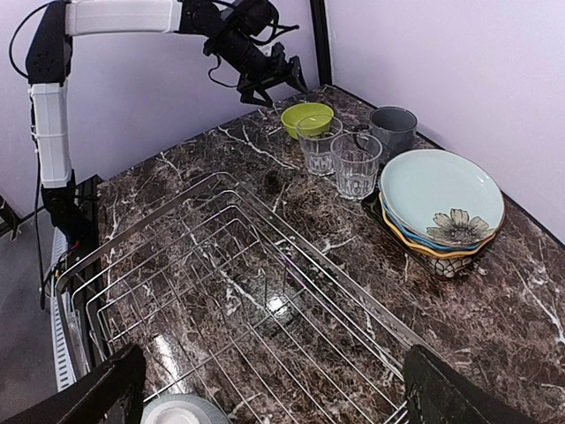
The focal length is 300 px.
### How far back from the stacked plates located at [441, 199] is pixel [414, 124] along the optical axis? (in millimetres) Return JSON.
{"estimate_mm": 80}

### How far into the scene is pixel [240, 216], counting from the camera? (in millimetres) Return JSON.
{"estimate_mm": 524}

### how far away is the dish rack located at [221, 265] from the camera in this shot
(in millimetres) Return JSON.
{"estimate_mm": 462}

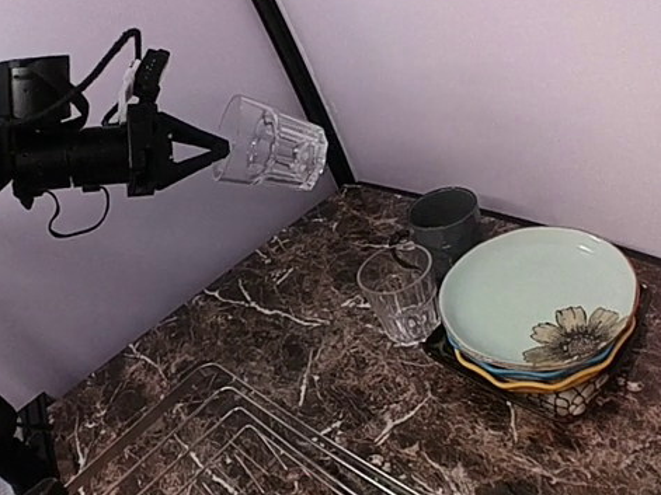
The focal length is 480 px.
### How far back from pixel [38, 105] is pixel [324, 377] along the optical axis? (in millimetres) Return JSON.
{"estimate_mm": 202}

### How far into the scene is pixel [590, 317], counting from the camera? (in millimetres) Return JSON.
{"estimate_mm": 396}

### how far away is pixel [621, 110] from the camera in this shot
(in millimetres) Return JSON.
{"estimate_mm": 451}

